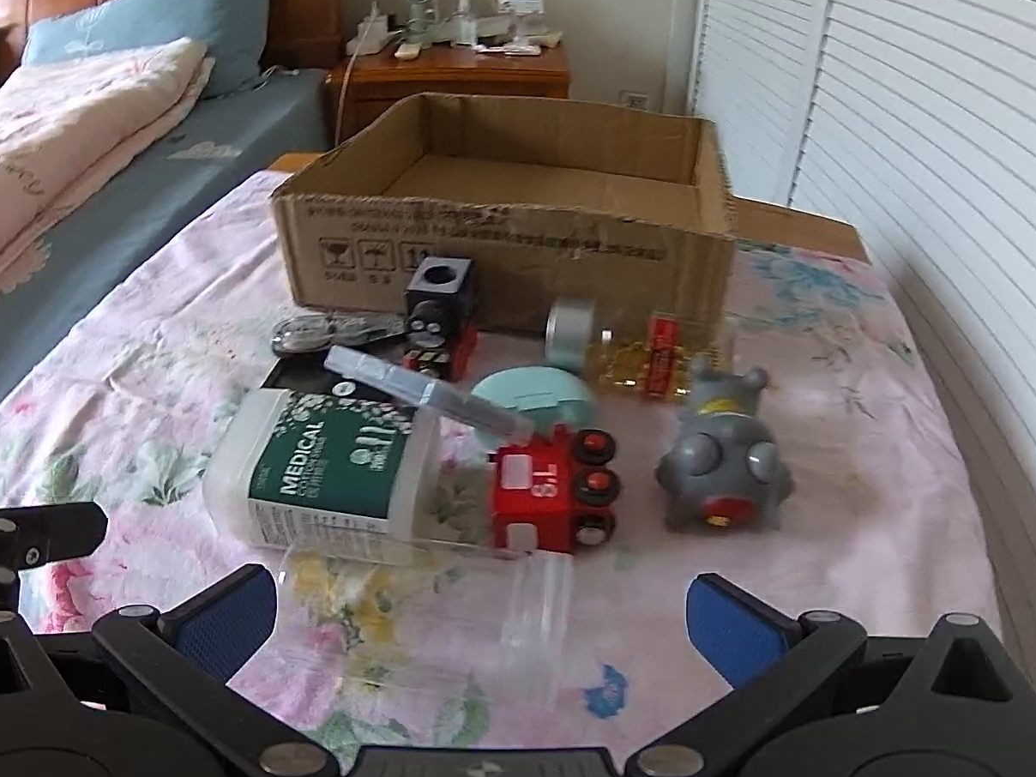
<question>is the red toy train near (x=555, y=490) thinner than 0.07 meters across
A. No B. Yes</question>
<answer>B</answer>
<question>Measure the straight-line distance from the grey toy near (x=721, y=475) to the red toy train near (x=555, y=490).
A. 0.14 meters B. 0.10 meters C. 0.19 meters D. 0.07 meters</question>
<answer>D</answer>
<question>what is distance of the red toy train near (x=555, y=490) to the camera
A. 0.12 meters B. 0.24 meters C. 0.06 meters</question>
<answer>B</answer>
